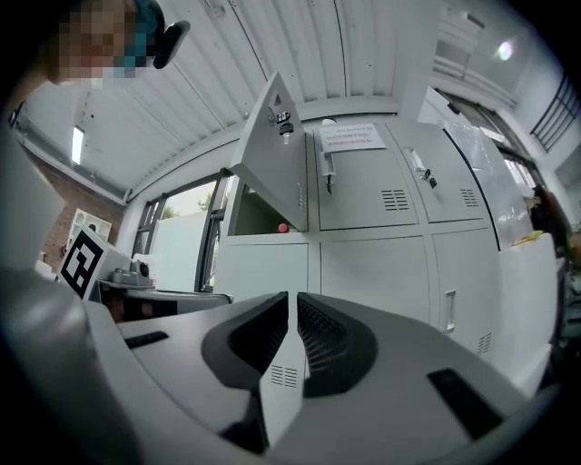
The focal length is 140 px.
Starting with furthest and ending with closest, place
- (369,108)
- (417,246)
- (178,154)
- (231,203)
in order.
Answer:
1. (178,154)
2. (369,108)
3. (231,203)
4. (417,246)

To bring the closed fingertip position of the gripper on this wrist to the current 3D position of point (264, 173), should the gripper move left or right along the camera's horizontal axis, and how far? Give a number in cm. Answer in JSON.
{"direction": "left", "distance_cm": 3.3}

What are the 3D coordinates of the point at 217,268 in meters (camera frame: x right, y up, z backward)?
(-0.237, -0.129, -0.391)

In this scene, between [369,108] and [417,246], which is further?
[369,108]

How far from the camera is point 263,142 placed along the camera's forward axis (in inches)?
7.22

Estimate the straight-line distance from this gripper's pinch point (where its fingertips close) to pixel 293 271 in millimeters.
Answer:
230

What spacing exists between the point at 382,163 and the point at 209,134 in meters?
2.064

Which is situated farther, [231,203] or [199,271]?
[199,271]

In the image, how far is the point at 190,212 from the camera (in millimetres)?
1794

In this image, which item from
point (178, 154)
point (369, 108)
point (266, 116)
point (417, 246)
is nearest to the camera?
point (266, 116)

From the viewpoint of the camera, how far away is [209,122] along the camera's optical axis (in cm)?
129.0

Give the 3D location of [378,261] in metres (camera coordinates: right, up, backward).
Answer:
(0.198, -0.078, -0.284)

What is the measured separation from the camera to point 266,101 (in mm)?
198

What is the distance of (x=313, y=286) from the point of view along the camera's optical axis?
30.5cm

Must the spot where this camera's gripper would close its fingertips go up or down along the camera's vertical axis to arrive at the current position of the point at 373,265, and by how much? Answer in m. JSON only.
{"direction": "down", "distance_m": 0.035}

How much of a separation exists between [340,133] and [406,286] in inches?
20.59

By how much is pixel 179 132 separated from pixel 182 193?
110.7 cm

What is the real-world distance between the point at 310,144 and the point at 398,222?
0.384 meters

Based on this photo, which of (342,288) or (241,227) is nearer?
(342,288)

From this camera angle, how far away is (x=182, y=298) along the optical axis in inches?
3.83

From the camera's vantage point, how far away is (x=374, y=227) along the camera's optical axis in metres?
0.311

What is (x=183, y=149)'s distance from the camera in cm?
161.5

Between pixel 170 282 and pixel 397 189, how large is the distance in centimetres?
244.0

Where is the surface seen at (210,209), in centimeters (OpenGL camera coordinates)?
(-98.1, 21.5, -148.4)

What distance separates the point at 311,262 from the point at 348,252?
0.090 meters

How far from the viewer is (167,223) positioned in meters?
1.871

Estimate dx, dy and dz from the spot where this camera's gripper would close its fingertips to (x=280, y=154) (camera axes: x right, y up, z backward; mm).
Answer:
(-17, 187, -130)
